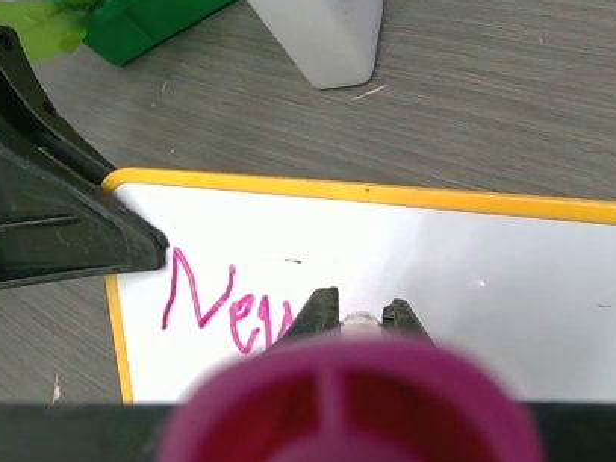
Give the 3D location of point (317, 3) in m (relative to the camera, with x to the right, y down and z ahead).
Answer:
(0.006, -0.128, 0.337)

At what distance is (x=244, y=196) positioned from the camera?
21.7 centimetres

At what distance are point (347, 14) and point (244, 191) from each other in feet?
0.622

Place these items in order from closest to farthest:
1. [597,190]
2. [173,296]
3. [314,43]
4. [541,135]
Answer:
1. [173,296]
2. [597,190]
3. [541,135]
4. [314,43]

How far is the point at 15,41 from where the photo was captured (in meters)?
0.268

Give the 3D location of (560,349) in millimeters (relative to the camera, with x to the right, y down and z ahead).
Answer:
(73, 34, 163)

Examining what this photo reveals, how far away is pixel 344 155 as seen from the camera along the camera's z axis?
38.4 centimetres

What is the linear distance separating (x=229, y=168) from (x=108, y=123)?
0.471 feet

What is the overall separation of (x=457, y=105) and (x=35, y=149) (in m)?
0.234

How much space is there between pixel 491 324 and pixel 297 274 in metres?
0.071

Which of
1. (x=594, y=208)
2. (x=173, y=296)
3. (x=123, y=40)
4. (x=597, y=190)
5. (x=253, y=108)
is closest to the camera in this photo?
(x=594, y=208)

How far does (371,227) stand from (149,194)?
9.7 centimetres

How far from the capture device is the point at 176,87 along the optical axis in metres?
0.486

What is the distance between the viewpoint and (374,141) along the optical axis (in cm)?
37.7

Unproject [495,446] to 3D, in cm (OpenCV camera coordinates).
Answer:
(1.4, 1.6, 4.2)

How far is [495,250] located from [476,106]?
0.206m

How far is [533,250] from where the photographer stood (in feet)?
0.532

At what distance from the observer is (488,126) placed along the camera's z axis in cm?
34.3

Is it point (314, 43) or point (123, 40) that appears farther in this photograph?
point (123, 40)

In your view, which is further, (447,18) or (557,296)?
(447,18)

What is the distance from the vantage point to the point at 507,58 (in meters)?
0.354

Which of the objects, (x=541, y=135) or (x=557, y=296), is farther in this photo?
(x=541, y=135)

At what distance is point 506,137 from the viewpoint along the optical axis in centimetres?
33.5
